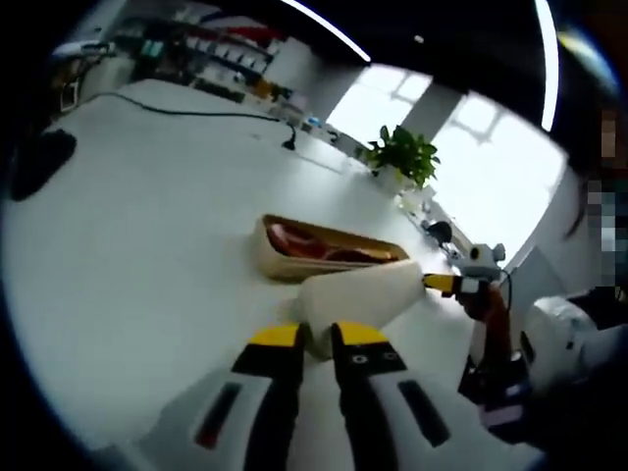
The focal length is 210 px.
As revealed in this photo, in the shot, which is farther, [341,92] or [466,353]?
[341,92]

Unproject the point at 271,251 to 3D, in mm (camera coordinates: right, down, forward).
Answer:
(-33, 12, 135)

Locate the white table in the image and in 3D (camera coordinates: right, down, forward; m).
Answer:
[148, 246], at (-0.109, 0.009, 0.097)

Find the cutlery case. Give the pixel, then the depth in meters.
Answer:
(328, 250), 0.187 meters

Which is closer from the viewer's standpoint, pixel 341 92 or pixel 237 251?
pixel 237 251

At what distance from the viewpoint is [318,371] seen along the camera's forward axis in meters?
0.104

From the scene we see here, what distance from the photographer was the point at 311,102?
4358 millimetres

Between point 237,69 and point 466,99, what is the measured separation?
4.437 metres

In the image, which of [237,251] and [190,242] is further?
[237,251]

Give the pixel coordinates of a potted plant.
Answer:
(399,154)

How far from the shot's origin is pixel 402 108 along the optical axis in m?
2.739

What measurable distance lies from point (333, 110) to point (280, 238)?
4.613 m

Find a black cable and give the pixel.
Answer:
[197,114]

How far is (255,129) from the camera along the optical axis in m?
0.507

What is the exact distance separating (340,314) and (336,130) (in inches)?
159.87

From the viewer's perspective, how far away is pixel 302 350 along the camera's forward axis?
0.318ft

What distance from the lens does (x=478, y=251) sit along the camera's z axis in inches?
11.43

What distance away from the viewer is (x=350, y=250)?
0.210 meters

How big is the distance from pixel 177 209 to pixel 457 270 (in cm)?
83.1

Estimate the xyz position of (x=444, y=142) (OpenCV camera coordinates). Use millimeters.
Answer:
(1706, -1242, 2253)

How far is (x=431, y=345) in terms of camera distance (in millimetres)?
186
